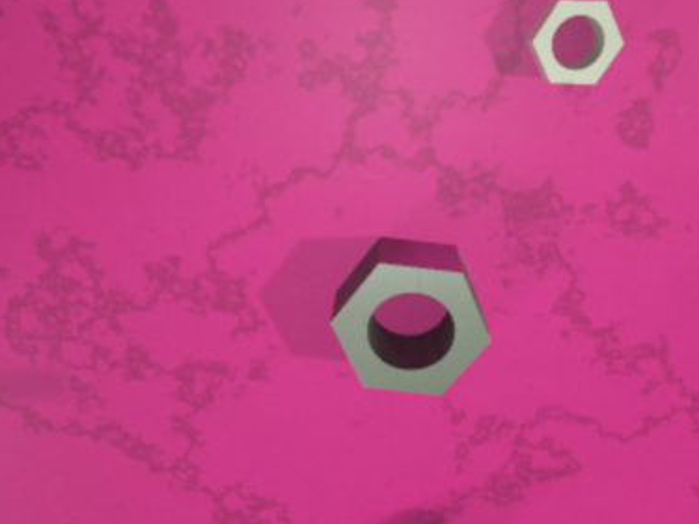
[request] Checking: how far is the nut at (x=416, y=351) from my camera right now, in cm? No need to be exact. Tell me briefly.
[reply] The estimated depth of the nut at (x=416, y=351) from the camera is 20cm.
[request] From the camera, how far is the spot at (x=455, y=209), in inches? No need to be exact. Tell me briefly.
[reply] In camera coordinates, the spot at (x=455, y=209) has a depth of 8in.
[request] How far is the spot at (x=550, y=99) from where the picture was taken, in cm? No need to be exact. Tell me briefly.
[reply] From the lens, the spot at (x=550, y=99) is about 18cm away.
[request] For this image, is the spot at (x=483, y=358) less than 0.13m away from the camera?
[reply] No.
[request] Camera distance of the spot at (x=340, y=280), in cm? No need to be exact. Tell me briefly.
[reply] The range from the camera to the spot at (x=340, y=280) is 20cm.
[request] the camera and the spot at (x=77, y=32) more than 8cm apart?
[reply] Yes.
